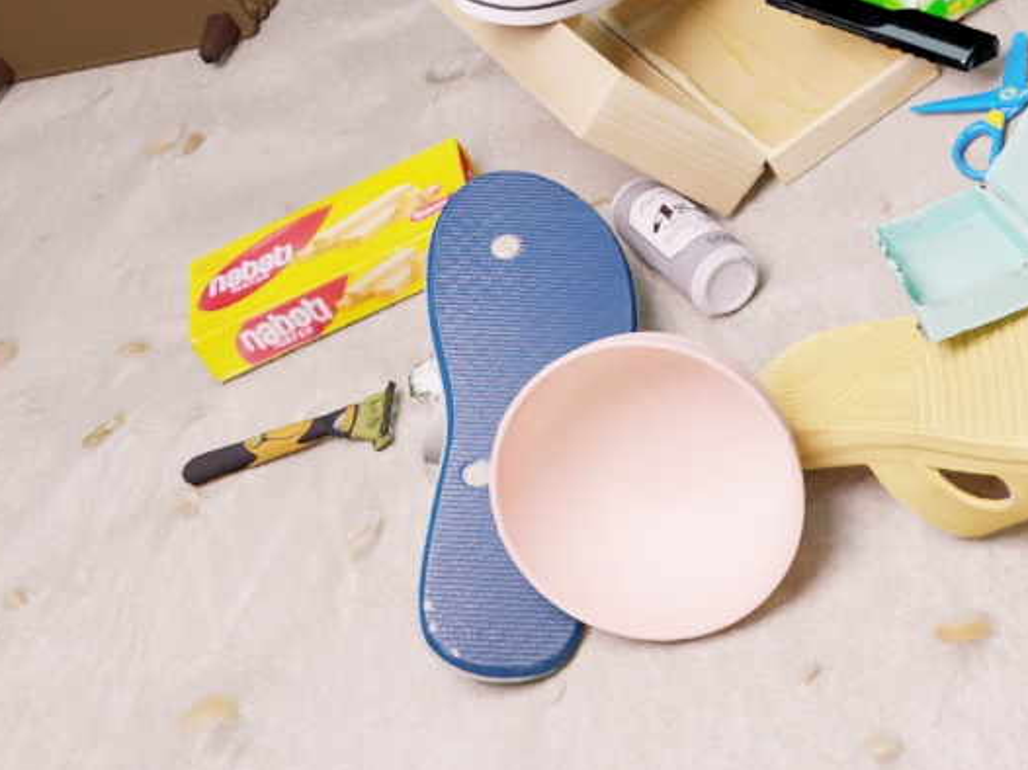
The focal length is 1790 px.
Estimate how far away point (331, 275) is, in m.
1.133
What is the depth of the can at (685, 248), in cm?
103.1
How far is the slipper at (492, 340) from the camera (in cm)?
95.3
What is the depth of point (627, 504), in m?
0.822
